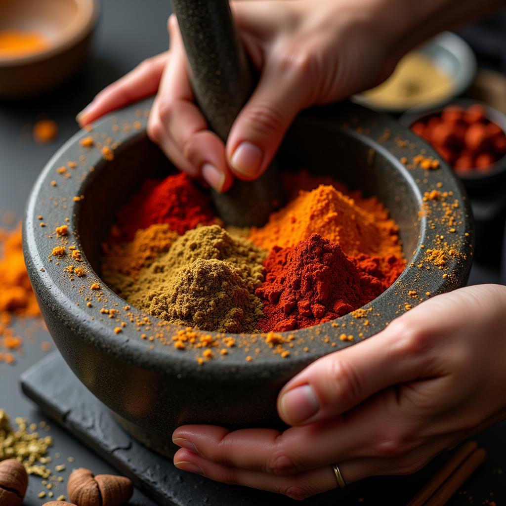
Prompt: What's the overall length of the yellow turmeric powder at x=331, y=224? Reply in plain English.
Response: around 0.067 m

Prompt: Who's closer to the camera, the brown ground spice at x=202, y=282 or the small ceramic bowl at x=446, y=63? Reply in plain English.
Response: Looks like the brown ground spice.

